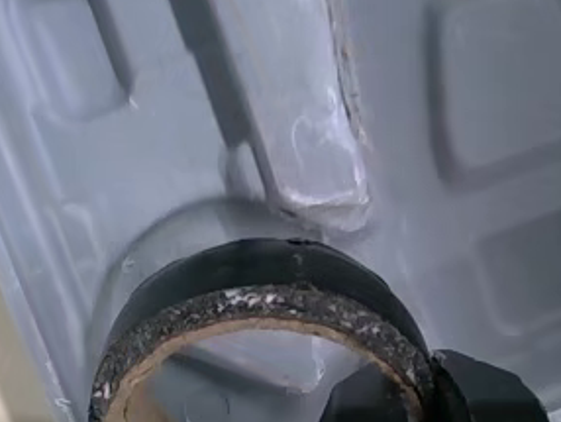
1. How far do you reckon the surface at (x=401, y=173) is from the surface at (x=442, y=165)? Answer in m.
0.007 metres.
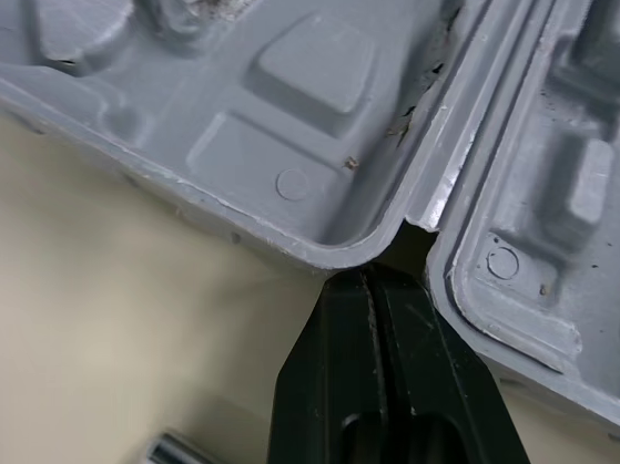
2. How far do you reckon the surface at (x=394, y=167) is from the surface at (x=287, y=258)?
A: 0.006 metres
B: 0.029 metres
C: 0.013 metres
B
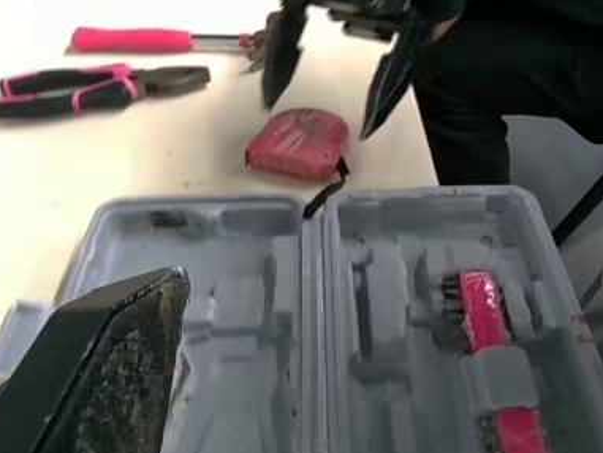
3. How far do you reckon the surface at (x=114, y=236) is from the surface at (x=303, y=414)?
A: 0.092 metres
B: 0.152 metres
B
